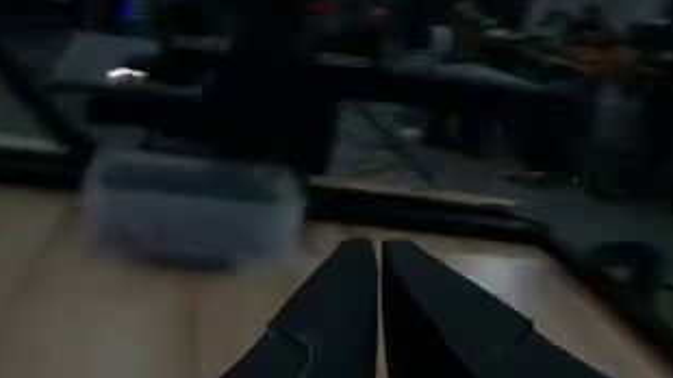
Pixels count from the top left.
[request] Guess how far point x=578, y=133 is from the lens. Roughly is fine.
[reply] 495 centimetres
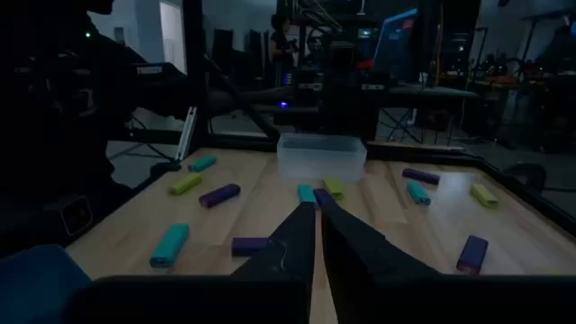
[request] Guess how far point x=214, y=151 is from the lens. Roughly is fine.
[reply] 76 centimetres
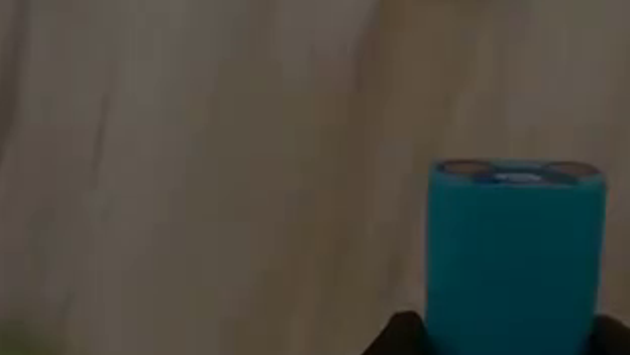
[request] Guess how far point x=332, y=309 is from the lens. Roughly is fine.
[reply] 17 centimetres
